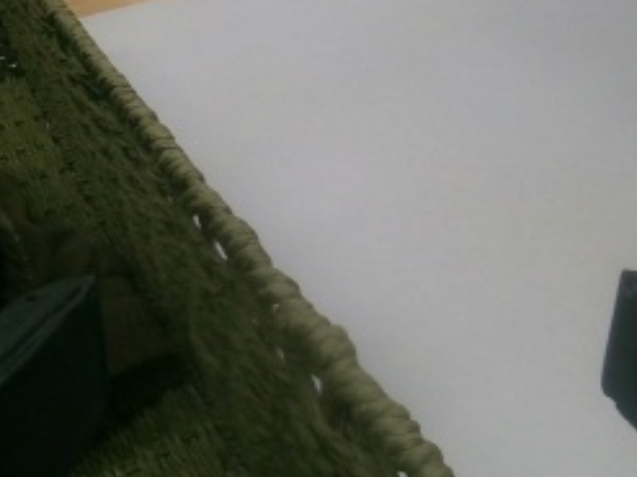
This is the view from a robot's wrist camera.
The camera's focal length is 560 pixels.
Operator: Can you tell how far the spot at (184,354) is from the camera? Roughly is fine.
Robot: Looks like 0.21 m.
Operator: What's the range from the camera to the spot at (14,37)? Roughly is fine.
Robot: Somewhere near 0.31 m.
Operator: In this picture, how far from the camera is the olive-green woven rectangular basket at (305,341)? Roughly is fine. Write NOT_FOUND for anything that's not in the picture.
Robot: The camera is 0.10 m from the olive-green woven rectangular basket at (305,341).
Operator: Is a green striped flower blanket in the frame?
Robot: nope
